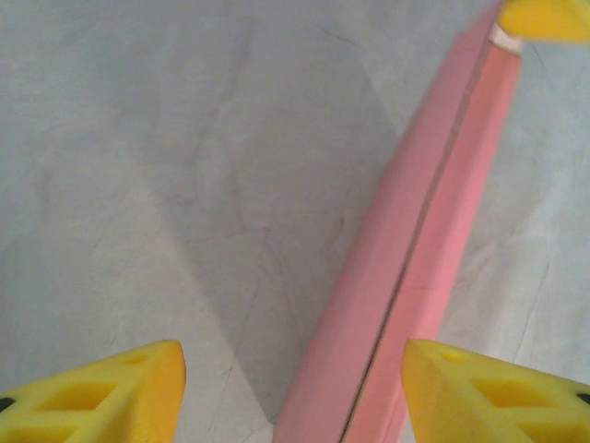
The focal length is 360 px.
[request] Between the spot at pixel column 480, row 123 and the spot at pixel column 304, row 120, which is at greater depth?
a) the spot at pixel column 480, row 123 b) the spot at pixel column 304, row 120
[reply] b) the spot at pixel column 304, row 120
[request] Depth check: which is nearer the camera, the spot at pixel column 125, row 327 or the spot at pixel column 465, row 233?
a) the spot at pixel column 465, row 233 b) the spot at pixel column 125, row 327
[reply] a) the spot at pixel column 465, row 233
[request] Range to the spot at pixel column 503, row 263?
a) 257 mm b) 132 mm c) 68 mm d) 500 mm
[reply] a) 257 mm
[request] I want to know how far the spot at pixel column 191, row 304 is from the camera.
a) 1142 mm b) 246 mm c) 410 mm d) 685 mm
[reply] b) 246 mm
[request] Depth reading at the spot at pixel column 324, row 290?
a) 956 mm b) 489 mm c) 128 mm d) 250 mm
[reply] d) 250 mm
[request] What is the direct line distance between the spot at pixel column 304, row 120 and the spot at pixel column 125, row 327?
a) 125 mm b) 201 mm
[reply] b) 201 mm
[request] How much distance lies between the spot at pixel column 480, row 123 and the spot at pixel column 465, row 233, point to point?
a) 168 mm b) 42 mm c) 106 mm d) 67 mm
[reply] b) 42 mm
